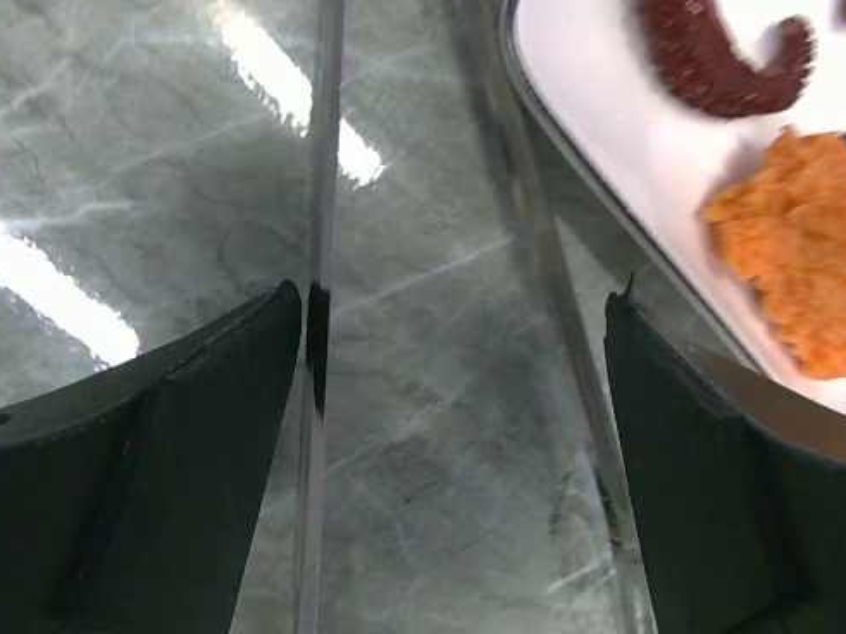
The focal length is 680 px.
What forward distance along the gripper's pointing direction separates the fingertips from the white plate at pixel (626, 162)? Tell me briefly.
I'd say 3.3 centimetres.

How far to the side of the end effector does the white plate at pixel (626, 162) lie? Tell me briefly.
From here, 4.1 centimetres right.

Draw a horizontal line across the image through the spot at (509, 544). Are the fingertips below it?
No.

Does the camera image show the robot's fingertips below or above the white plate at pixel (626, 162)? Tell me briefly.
In the camera image, the robot's fingertips are below the white plate at pixel (626, 162).

